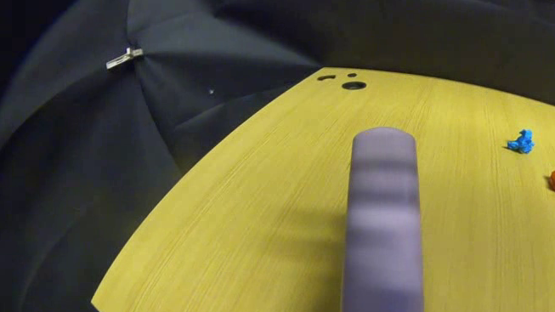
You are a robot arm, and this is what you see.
Could you estimate how far the spot at (x=382, y=242) is from the camera? Roughly is fine.
102 millimeters

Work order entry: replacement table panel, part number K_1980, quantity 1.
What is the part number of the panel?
The part number of the panel is K_1980.

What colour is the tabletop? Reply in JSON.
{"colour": "yellow"}

The surface at (x=333, y=169) closer than 500 millimeters to the lens? Reply YES or NO.
YES

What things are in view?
There is a wood-grain table, a long pale purple object, a small crumpled-looking item, a partly visible object at the right edge, and dark fabric with a clip on it.

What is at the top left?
Dark fabric with a clip

